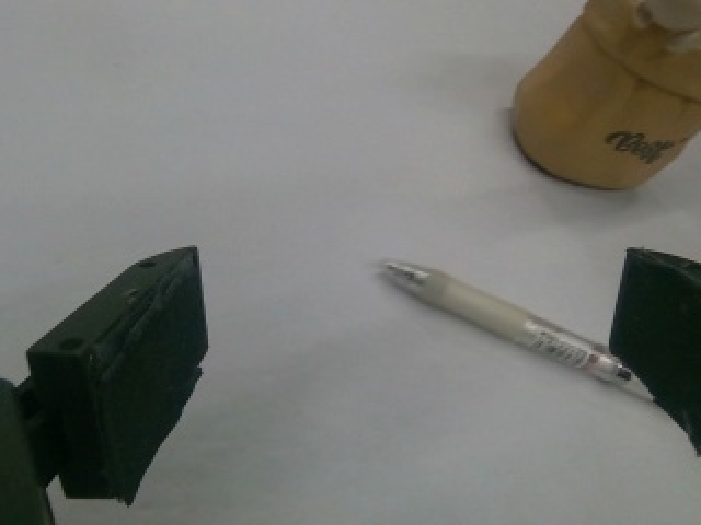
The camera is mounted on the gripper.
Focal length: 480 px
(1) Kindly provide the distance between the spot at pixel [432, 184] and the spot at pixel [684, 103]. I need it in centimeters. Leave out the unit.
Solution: 11.0
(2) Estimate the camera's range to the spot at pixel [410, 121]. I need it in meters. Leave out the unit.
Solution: 0.232
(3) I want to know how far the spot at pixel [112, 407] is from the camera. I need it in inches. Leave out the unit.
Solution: 2.5
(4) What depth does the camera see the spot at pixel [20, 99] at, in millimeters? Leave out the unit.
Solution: 173
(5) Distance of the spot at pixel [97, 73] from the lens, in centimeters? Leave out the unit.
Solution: 19.2
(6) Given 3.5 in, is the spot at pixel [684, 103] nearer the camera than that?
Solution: no
